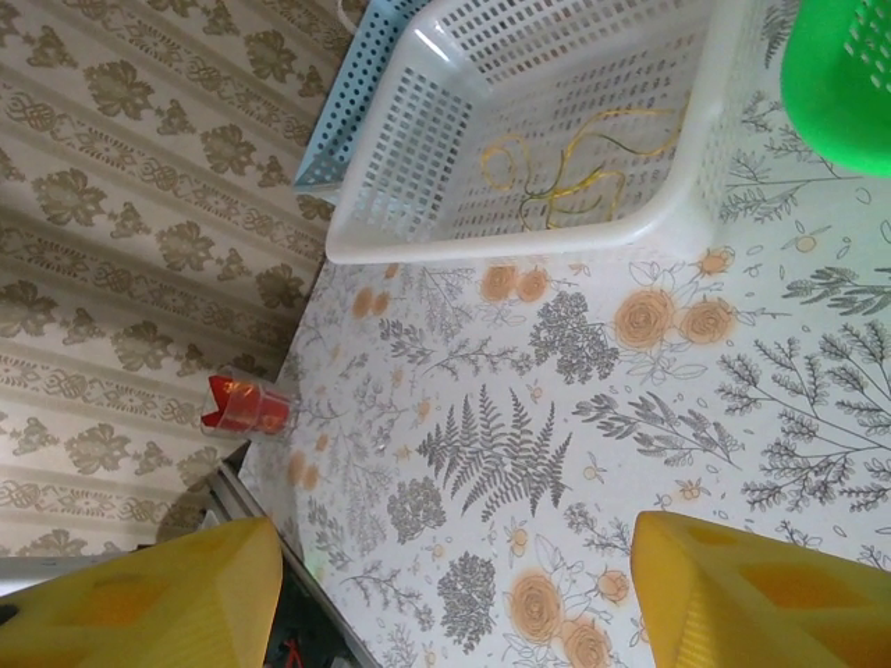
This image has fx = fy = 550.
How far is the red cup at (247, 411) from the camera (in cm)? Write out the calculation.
True size ≈ 6.6 cm
Edges: (243, 435), (255, 378)
Size in pixels = √((255 − 243)² + (435 − 378)²) = 58 px
Depth = focal length × true size ÷ size in pixels = 550 × 6.6 ÷ 58 = 62.6 cm
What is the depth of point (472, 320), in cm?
47.2
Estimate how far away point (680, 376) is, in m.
0.318
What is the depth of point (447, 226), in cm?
54.1
